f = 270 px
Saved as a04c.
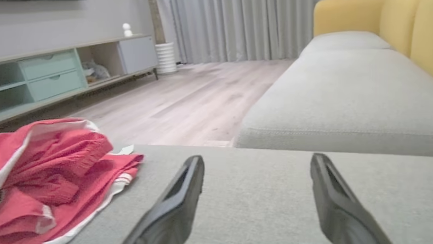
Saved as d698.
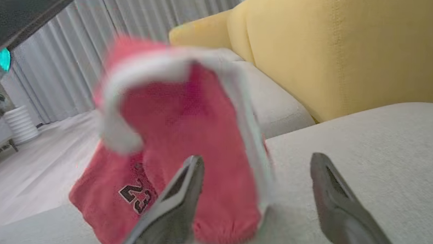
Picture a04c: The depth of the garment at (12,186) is 33.9 cm.
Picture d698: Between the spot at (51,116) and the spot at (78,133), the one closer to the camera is the spot at (78,133).
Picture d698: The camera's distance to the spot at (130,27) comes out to 355.0 cm.
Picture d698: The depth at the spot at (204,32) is 283.9 cm.
